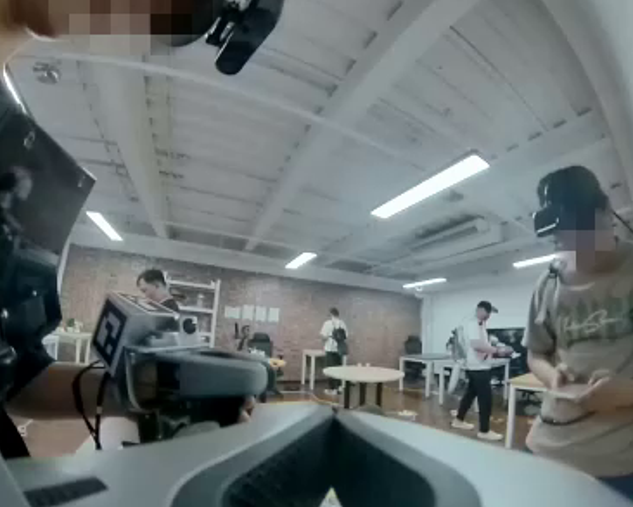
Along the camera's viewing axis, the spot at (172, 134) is 2.32 m out.
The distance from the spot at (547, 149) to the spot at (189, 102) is 3.28 m.
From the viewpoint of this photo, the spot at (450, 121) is 2.02 m away.
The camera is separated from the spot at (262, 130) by 2.32 m.
